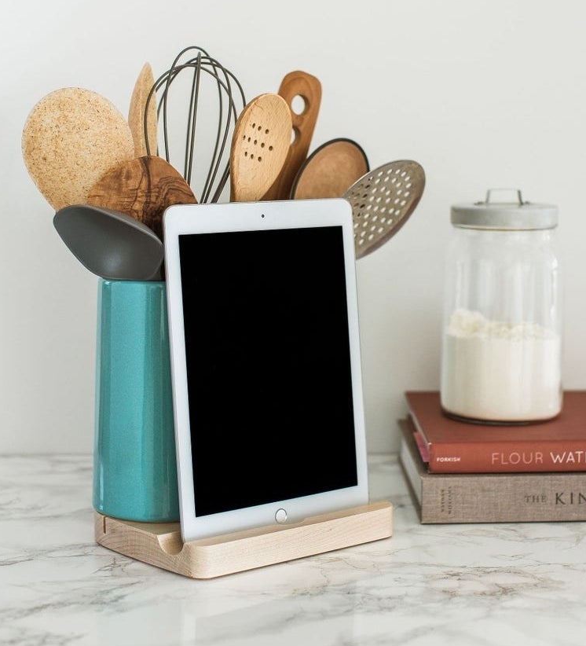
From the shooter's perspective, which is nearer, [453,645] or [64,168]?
[453,645]

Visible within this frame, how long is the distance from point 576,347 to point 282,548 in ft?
1.67

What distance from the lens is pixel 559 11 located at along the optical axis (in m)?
1.03

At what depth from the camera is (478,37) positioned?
103cm

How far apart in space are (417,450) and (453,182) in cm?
32

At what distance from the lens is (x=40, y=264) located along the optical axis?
3.42ft

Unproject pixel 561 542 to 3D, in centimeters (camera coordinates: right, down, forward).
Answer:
(24, 20, 82)

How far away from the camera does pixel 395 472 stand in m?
1.02

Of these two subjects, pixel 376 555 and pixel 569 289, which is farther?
pixel 569 289

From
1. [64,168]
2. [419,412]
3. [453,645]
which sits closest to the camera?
[453,645]

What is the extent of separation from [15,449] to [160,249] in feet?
1.53

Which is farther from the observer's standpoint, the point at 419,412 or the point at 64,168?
the point at 419,412

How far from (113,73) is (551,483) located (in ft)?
2.10

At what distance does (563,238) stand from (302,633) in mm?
620

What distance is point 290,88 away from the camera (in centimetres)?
84

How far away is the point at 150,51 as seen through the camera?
1015 millimetres

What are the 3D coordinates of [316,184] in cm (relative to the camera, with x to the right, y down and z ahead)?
(2, -13, 85)

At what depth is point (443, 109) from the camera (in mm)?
1037

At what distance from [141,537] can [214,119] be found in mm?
494

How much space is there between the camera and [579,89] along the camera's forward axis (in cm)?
104

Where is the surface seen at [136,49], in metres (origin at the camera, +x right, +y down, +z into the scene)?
(-0.18, -0.31, 1.01)

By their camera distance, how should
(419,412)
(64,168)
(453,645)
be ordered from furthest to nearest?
(419,412), (64,168), (453,645)

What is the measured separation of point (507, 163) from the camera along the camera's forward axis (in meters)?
1.05
